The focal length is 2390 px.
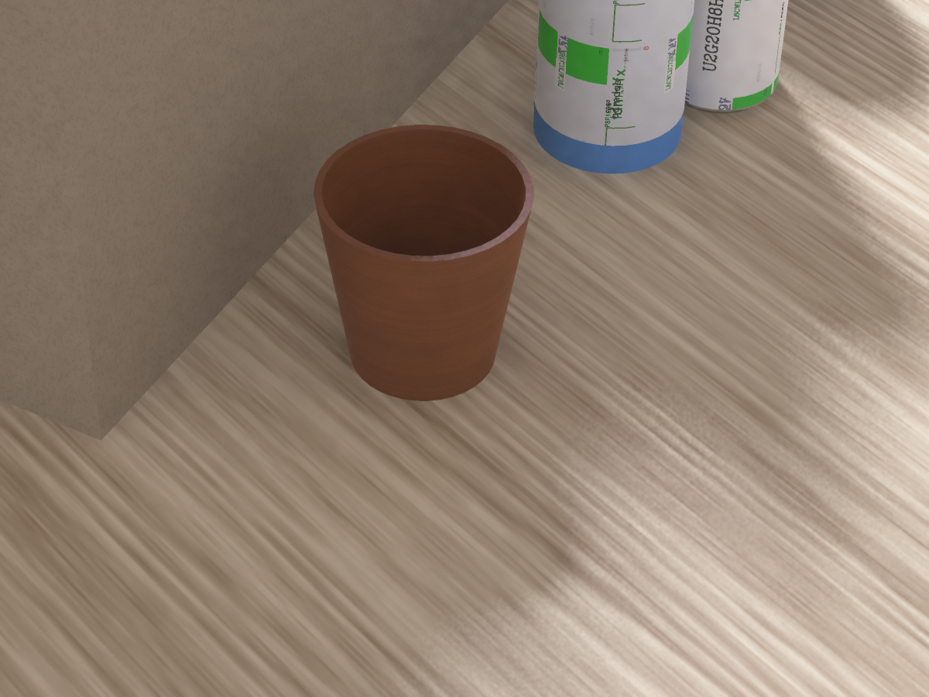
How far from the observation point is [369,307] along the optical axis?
2.887 ft

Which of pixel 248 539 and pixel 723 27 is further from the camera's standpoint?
pixel 723 27

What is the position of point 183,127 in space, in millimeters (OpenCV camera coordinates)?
(-102, -81, 873)

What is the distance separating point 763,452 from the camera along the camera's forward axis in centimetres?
89.6

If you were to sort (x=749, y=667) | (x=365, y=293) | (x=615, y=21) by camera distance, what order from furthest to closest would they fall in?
(x=615, y=21) > (x=365, y=293) > (x=749, y=667)

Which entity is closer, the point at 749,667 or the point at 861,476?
the point at 749,667

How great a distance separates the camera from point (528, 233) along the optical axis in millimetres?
990

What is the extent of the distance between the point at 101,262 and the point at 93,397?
0.191 feet

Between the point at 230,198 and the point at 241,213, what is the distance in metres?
0.014

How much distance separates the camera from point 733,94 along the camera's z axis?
3.420 ft

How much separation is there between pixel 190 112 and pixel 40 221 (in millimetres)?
75

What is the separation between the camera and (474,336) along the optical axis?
893mm

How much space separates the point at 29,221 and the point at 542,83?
265 mm

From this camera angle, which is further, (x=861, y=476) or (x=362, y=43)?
(x=362, y=43)

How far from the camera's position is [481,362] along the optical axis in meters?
0.911

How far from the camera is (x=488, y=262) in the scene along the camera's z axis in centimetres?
86.4

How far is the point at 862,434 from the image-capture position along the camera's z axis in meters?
0.904

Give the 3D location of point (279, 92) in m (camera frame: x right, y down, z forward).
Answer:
(-0.072, -0.100, 0.934)

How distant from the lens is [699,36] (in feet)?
3.365

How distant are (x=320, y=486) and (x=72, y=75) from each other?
0.183 meters

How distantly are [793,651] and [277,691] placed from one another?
17.7cm

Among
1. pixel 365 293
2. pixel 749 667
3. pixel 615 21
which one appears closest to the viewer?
pixel 749 667

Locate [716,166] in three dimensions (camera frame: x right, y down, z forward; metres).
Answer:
(0.108, -0.078, 1.026)
